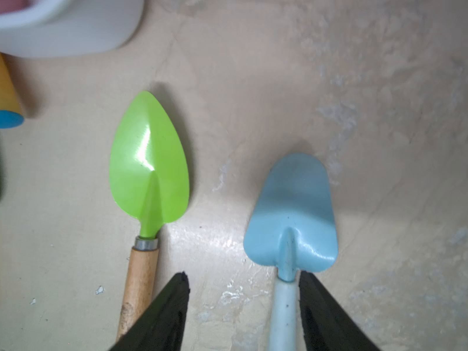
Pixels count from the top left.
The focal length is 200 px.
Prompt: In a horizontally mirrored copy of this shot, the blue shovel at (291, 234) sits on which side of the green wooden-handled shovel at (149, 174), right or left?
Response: left

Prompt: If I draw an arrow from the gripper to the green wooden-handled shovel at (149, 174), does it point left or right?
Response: left

